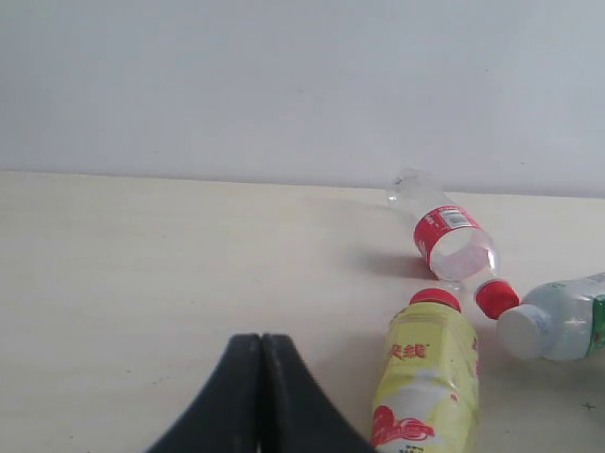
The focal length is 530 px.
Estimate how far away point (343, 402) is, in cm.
37.8
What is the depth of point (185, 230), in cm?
56.9
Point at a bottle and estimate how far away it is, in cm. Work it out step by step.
Pixel: (458, 251)
Opposite edges: (430, 267), (476, 222)
Size in the image = √((476 − 430)² + (267 − 222)²) = 64 px
Real size ≈ 5.8 cm
Depth = focal length × real size ÷ size in the image = 530 × 5.8 ÷ 64 = 48.0 cm
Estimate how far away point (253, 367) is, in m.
0.10
